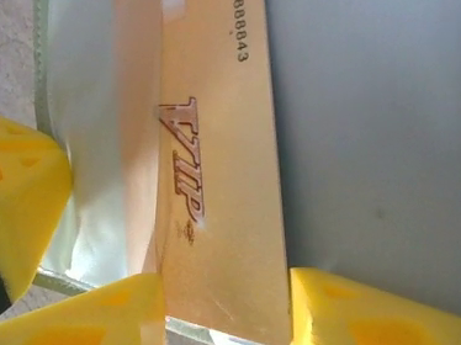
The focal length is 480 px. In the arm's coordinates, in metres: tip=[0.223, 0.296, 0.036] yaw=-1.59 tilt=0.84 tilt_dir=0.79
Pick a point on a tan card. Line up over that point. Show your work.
Tan card: at (213, 99)
Where the gripper would land: (250, 284)
Gap right in the picture ~ -0.007 m
Gap up in the picture ~ 0.039 m
Picture right, in the arm's axes = (cos(yaw), sin(yaw)) = (cos(-1.59), sin(-1.59)) = (-0.019, -1.000)
Picture up, in the arm's axes = (-sin(yaw), cos(yaw)) = (1.000, -0.019)
Move = gap right * picture right + gap up * picture up = -0.007 * (-0.019, -1.000) + 0.039 * (1.000, -0.019) = (0.039, 0.006) m
New position = tip + move = (0.223, 0.296) + (0.039, 0.006) = (0.262, 0.302) m
Distance to move = sqrt(0.039**2 + 0.006**2) = 0.039 m
Already lined up (within 0.02 m)? 0.039 >= 0.02, so no
